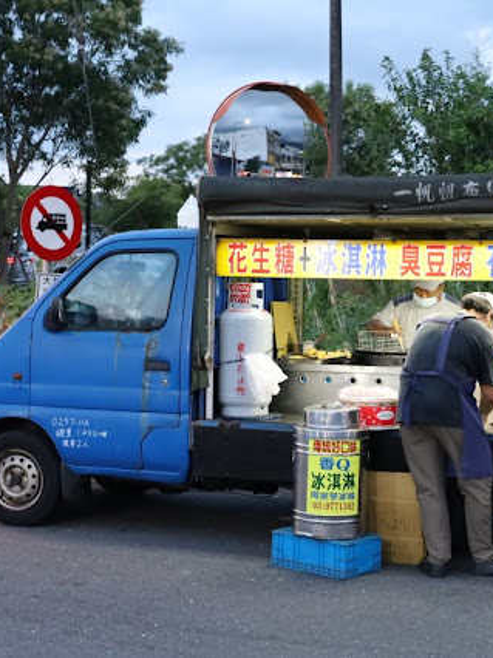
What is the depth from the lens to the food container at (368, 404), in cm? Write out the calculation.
Edges: (337, 399), (397, 399)
True size across the line of sight ≈ 36.6 cm
Size in the image = 397 - 337 = 60 px
Focal length ≈ 1070 px
Distance from the camera = focal length × true size / size in the image = 1070 × 36.6 / 60 = 652.7 cm
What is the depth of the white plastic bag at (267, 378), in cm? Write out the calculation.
Edges: (246, 355), (276, 395)
True size across the line of sight ≈ 32.4 cm
Size in the image = √((276 - 246)² + (395 - 355)²) = 50 px
Distance from the camera = focal length × true size / size in the image = 1070 × 32.4 / 50 = 693.4 cm
